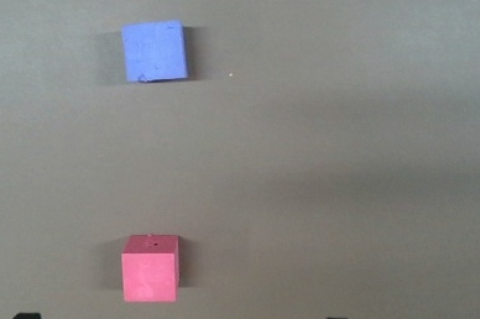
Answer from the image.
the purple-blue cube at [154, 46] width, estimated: 61 millimetres
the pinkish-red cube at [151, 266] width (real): 63 millimetres
